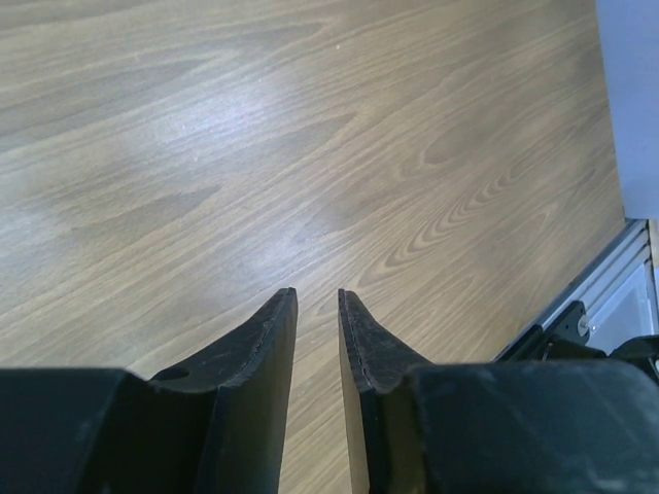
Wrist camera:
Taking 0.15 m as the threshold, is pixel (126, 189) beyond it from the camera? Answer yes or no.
Yes
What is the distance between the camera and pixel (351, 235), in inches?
13.8 in or so.
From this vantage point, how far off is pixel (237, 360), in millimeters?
The depth is 81 mm.
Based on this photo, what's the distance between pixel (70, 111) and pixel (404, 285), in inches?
Roughly 11.6 in in a straight line.
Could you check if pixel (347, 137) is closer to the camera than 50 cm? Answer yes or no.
Yes
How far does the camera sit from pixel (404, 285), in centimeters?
Maybe 39.0 cm.
